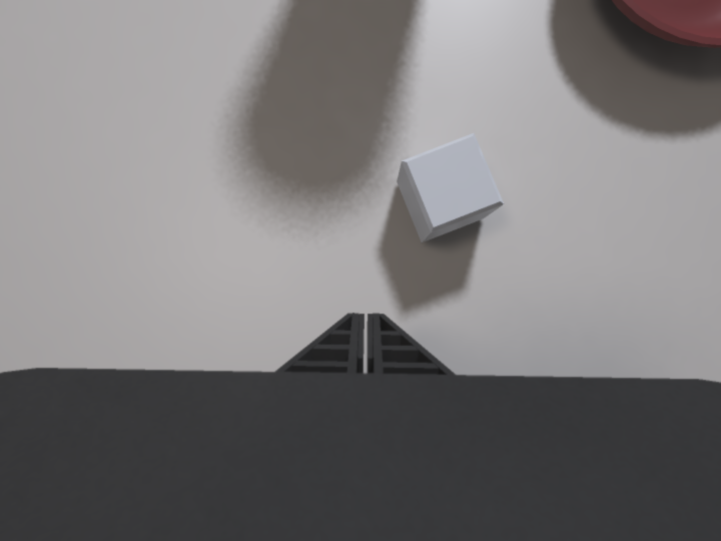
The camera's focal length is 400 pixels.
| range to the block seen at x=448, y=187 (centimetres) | 16 |
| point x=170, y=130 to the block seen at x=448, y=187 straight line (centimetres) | 13 |
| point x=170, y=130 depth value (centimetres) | 19 |
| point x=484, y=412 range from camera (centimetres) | 5 |
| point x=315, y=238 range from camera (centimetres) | 19 |
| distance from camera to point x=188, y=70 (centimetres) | 19 |
